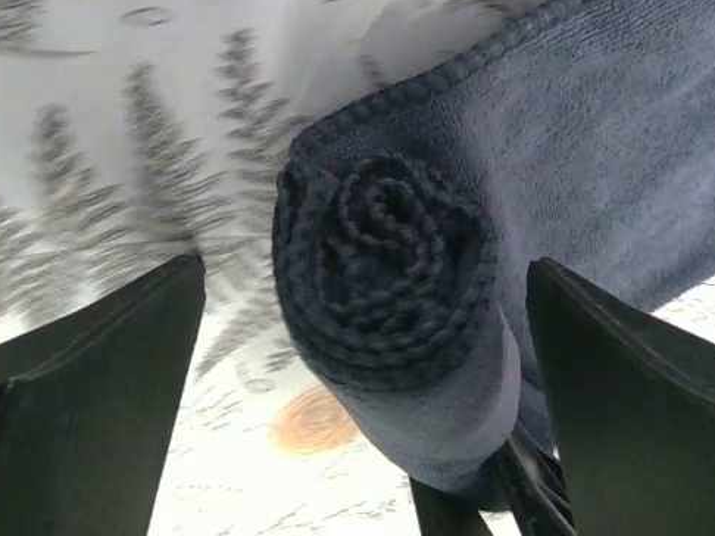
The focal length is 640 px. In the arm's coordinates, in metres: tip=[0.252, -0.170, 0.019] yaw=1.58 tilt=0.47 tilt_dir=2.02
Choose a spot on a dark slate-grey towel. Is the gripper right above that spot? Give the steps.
Dark slate-grey towel: at (617, 145)
Spot straight below the gripper: (364, 271)
Gap right in the picture ≈ 0.080 m
Gap up in the picture ≈ 0.009 m
Picture right, in the arm's axes = (cos(yaw), sin(yaw)) = (cos(1.58), sin(1.58)) = (-0.009, 1.000)
Picture up, in the arm's axes = (-sin(yaw), cos(yaw)) = (-1.000, -0.009)
Move = gap right * picture right + gap up * picture up = 0.080 * (-0.009, 1.000) + 0.009 * (-1.000, -0.009) = (-0.010, 0.080) m
Goal = tip + move = (0.252, -0.170) + (-0.010, 0.080) = (0.242, -0.090) m
Length of the move = sqrt((-0.010)^2 + 0.080^2) = 0.081 m
Lined up (within 0.02 m)? 0.081 >= 0.02, so no
